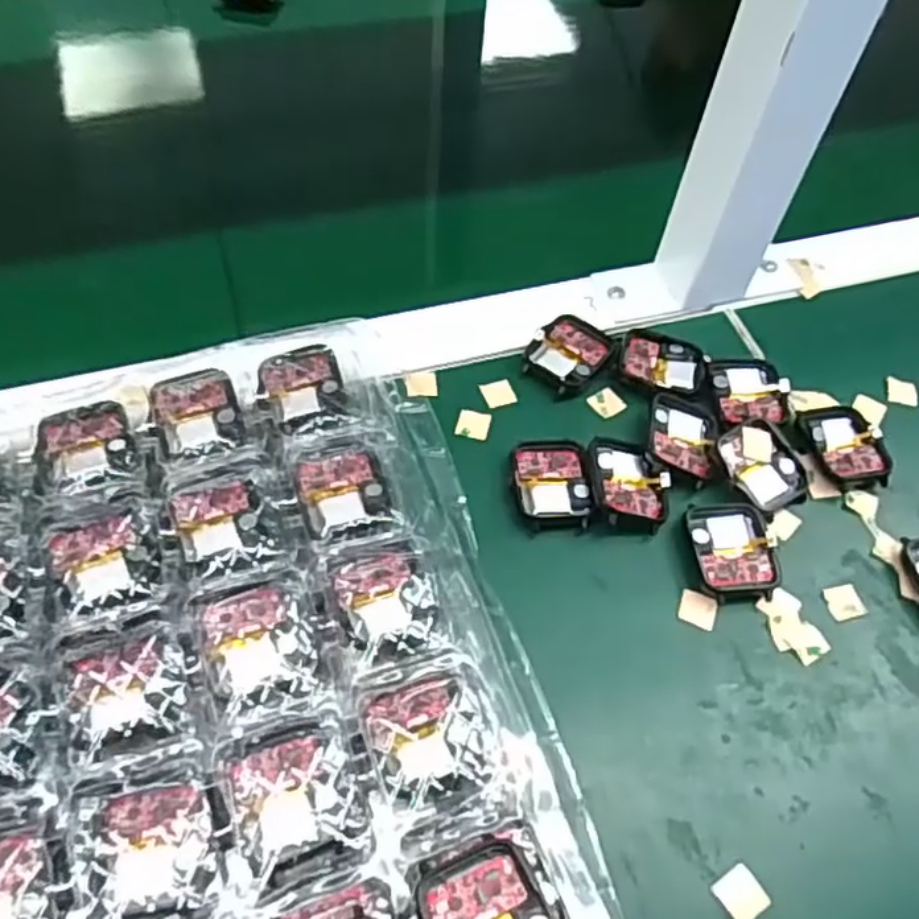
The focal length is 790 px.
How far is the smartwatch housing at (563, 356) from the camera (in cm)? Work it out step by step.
Opposite edges: (603, 331), (557, 395)
Physical size ≈ 4.1 cm
Apparent size = √((603 - 557)² + (395 - 331)²) = 79 px
Depth = focal length · physical size / apparent size = 790 · 4.1 / 79 = 41.0 cm
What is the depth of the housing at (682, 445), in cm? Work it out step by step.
Opposite edges: (694, 402), (694, 486)
Physical size ≈ 4.0 cm
Apparent size = 486 - 402 = 84 px
Depth = focal length · physical size / apparent size = 790 · 4.0 / 84 = 37.6 cm
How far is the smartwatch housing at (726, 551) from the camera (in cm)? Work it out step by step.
Opposite edges: (692, 552), (774, 552)
Physical size ≈ 3.7 cm
Apparent size = 774 - 692 = 82 px
Depth = focal length · physical size / apparent size = 790 · 3.7 / 82 = 35.6 cm
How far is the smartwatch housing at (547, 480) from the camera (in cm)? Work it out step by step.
Opposite edges: (551, 440), (551, 526)
Physical size ≈ 4.0 cm
Apparent size = 526 - 440 = 86 px
Depth = focal length · physical size / apparent size = 790 · 4.0 / 86 = 36.7 cm
